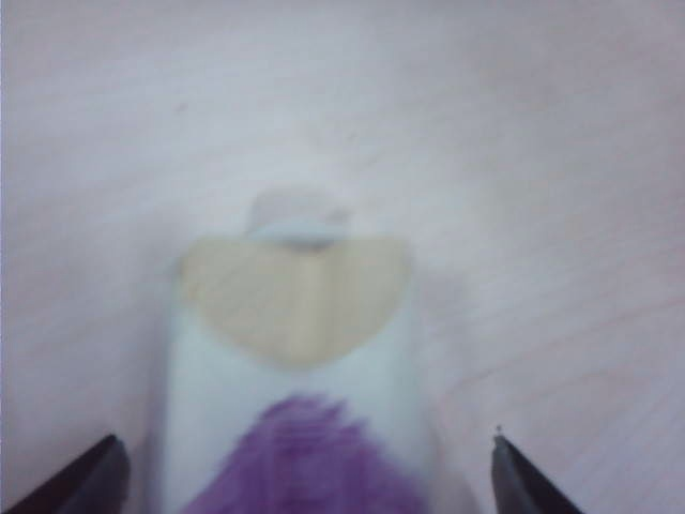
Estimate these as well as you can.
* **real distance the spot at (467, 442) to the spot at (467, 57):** 131 mm
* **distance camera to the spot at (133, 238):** 123 mm
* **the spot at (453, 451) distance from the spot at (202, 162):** 100 mm
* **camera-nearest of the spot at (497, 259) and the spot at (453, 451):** the spot at (453, 451)
